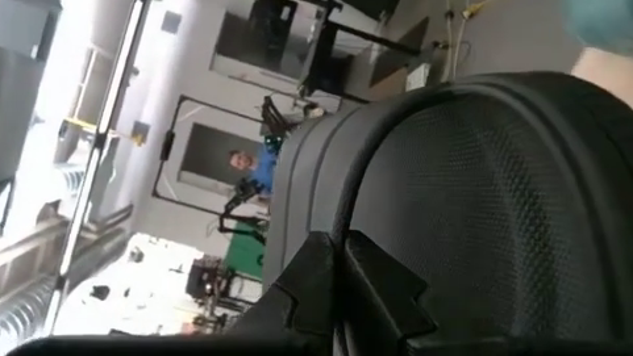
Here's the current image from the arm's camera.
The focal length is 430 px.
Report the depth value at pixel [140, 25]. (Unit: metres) 3.35 meters
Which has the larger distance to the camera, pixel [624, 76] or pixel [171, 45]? Pixel [171, 45]
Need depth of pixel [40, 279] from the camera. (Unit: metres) 3.33 meters
